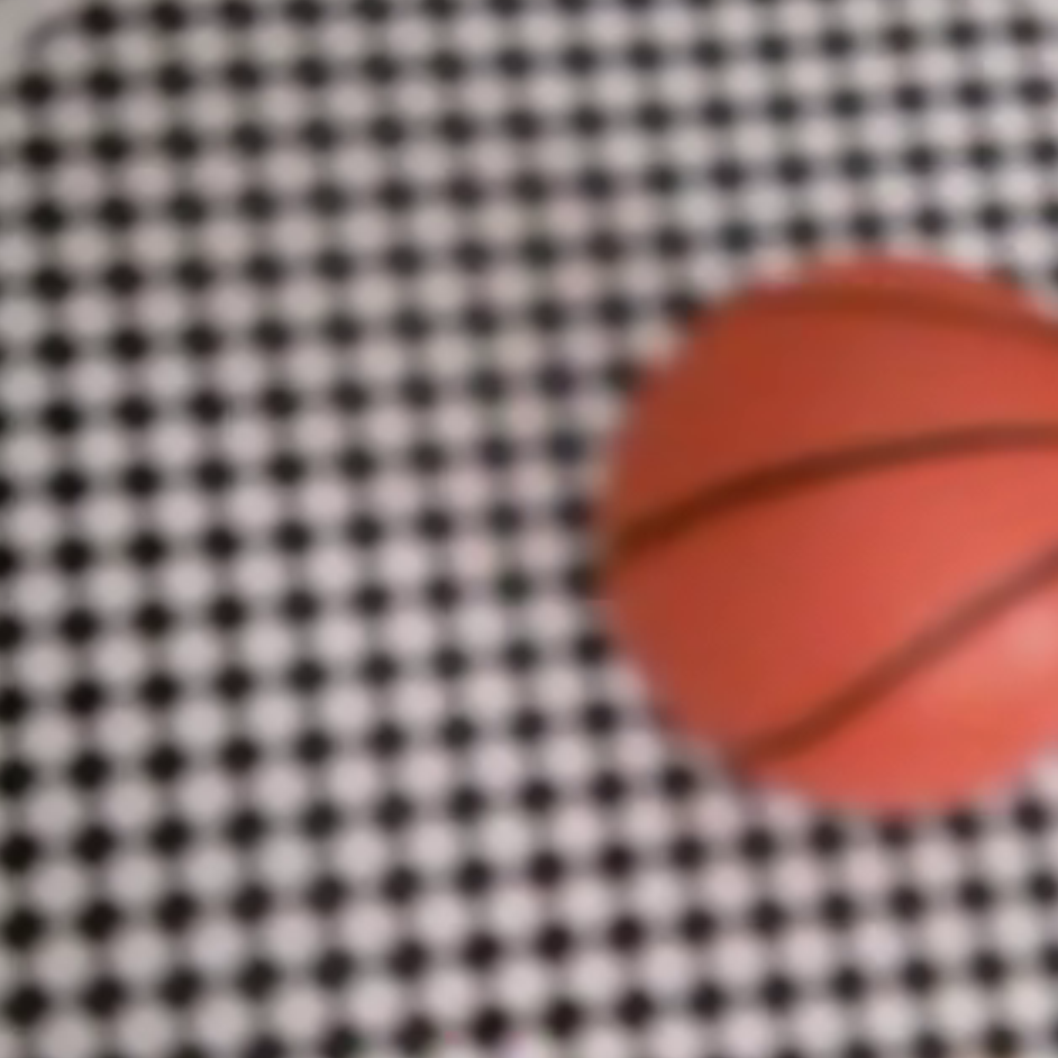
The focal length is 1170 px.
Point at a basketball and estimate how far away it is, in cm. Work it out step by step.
Pixel: (881, 510)
Endpoints: (815, 794), (946, 271)
Apparent span = sqrt((946 - 815)^2 + (794 - 271)^2) = 539 px
Real span ≈ 5.3 cm
Depth = focal length * real span / apparent span = 1170 * 5.3 / 539 = 11.5 cm
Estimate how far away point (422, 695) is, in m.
0.155
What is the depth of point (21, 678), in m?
0.149
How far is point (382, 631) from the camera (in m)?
0.156
